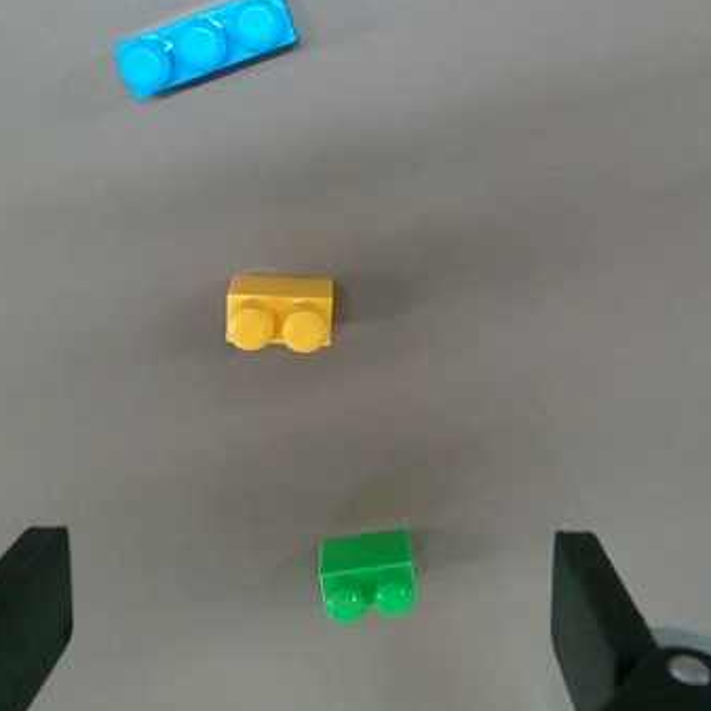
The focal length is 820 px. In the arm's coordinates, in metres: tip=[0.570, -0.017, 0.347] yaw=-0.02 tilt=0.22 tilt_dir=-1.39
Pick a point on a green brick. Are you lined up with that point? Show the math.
Green brick: pixel (368, 568)
Spot straight below the gripper: (323, 168)
Error right in the picture ≈ 0.021 m
Error up in the picture ≈ -0.261 m
Picture right, in the arm's axes = (cos(yaw), sin(yaw)) = (cos(-0.02), sin(-0.02)) = (1.000, -0.020)
Picture up, in the arm's axes = (-sin(yaw), cos(yaw)) = (0.020, 1.000)
Move = error right · picture right + error up · picture up = 0.021 · (1.000, -0.020) + (-0.261) · (0.020, 1.000) = (0.016, -0.261) m
Target = tip + move = (0.570, -0.017) + (0.016, -0.261) = (0.586, -0.278) m
Distance to move = √(0.016² + (-0.261)²) = 0.261 m
Lined up (within 0.02 m)? 0.261 ≥ 0.02, so no
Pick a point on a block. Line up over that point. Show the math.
Block: pixel (250, 28)
Spot straight below the gripper: (323, 168)
Error right in the picture ≈ -0.035 m
Error up in the picture ≈ 0.086 m
Picture right, in the arm's axes = (cos(yaw), sin(yaw)) = (cos(-0.02), sin(-0.02)) = (1.000, -0.020)
Picture up, in the arm's axes = (-sin(yaw), cos(yaw)) = (0.020, 1.000)
Move = error right · picture right + error up · picture up = -0.035 · (1.000, -0.020) + 0.086 · (0.020, 1.000) = (-0.033, 0.087) m
Target = tip + move = (0.570, -0.017) + (-0.033, 0.087) = (0.537, 0.070) m
Distance to move = √((-0.033)² + 0.087²) = 0.093 m
Already lined up (within 0.02 m)? 0.093 ≥ 0.02, so no
